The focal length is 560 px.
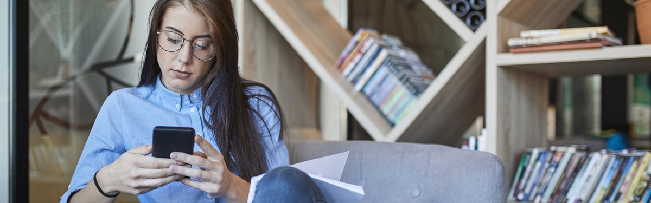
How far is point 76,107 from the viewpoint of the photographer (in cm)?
190

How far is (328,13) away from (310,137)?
1.69ft

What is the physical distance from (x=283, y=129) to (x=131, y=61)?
2.92 ft

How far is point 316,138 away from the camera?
2.22 metres

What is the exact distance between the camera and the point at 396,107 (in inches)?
74.6

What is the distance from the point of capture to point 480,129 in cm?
284

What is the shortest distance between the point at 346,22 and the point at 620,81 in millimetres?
3233

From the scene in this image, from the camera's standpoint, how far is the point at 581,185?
5.29 ft

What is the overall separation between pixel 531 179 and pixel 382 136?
0.48 m

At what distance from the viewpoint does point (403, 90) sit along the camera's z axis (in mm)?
1876

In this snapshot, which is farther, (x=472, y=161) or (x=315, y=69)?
(x=315, y=69)

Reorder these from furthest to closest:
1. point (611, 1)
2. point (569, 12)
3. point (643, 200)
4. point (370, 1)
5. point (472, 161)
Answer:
point (611, 1), point (370, 1), point (569, 12), point (643, 200), point (472, 161)

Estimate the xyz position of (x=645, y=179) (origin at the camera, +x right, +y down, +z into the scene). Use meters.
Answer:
(0.88, 0.22, 1.53)

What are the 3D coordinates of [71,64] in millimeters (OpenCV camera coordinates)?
(-852, -124, 1877)

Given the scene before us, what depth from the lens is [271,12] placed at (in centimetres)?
195

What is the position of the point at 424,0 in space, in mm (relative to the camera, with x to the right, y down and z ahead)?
(313, -321, 1772)

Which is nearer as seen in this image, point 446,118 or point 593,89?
point 446,118

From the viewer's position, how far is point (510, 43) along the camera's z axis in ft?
5.29

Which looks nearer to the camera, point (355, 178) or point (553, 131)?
point (355, 178)

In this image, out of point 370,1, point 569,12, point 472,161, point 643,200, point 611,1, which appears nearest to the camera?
point 472,161

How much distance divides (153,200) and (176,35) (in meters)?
0.39

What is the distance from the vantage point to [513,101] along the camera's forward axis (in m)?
1.70

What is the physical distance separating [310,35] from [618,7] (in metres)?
3.67
